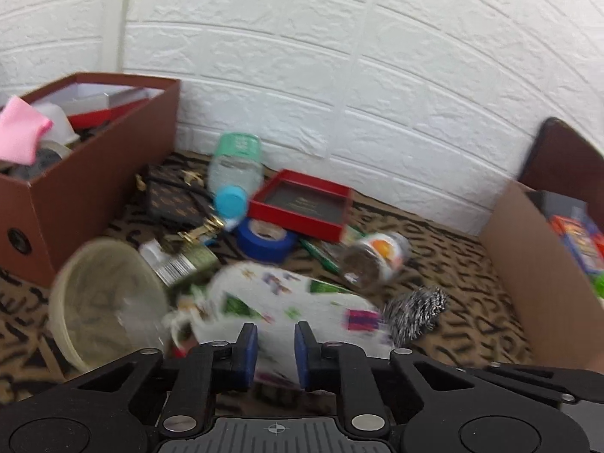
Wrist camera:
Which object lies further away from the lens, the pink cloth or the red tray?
the red tray
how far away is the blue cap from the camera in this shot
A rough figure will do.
0.30 metres
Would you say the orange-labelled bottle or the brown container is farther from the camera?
the orange-labelled bottle
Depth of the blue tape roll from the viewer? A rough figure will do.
0.30 metres
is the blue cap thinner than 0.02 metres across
no
